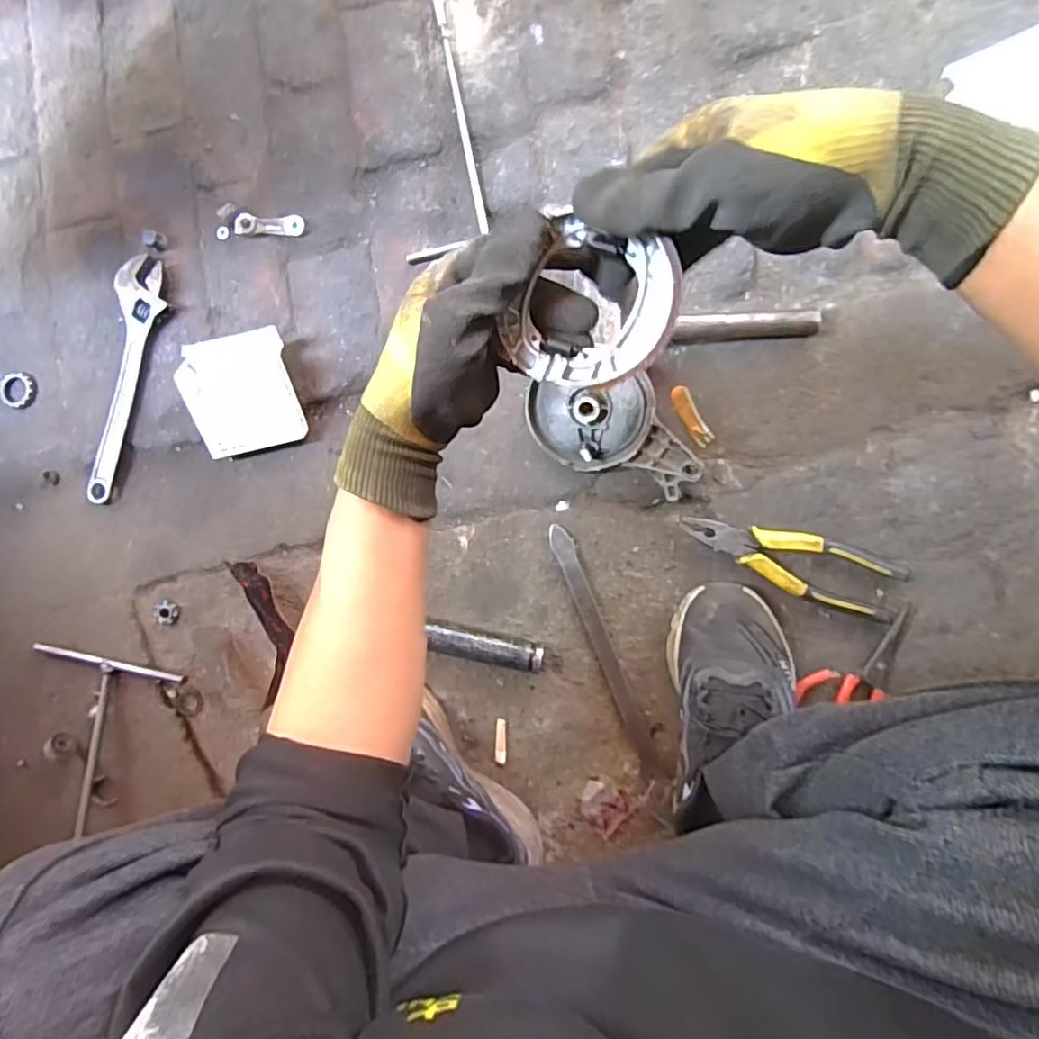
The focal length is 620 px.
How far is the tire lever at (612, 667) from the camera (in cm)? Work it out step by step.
Edges: (553, 524), (657, 778)
Real size across the view ≈ 27.6 cm
Size in pixels = sqrt((657 - 553)^2 + (778 - 524)^2) = 274 px
Depth = focal length * real size / size in pixels = 620 * 27.6 / 274 = 62.5 cm
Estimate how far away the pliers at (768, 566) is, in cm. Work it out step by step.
Edges: (691, 536), (888, 611)
Real size across the view ≈ 20.0 cm
Size in pixels = sqrt((888 - 691)^2 + (611 - 536)^2) = 211 px
Depth = focal length * real size / size in pixels = 620 * 20.0 / 211 = 58.8 cm
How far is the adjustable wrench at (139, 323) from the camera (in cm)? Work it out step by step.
Edges: (145, 251), (112, 497)
Real size across the view ≈ 28.7 cm
Size in pixels = sqrt((145 - 112)^2 + (497 - 251)^2) = 248 px
Depth = focal length * real size / size in pixels = 620 * 28.7 / 248 = 71.8 cm
